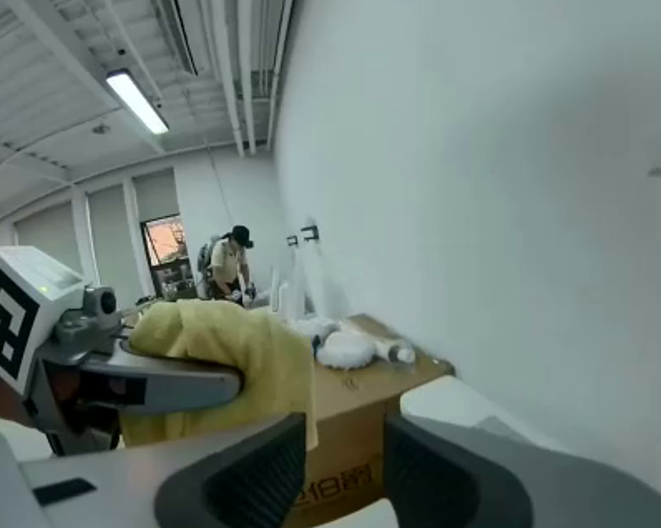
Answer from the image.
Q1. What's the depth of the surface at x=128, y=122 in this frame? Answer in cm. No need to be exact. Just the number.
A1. 221

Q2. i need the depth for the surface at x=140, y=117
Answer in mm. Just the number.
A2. 2009

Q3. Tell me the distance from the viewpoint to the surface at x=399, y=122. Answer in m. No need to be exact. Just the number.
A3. 0.62

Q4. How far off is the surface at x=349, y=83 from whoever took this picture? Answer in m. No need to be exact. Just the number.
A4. 0.86

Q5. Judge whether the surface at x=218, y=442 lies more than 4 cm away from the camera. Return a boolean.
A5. True

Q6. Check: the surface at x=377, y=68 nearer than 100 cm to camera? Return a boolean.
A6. True

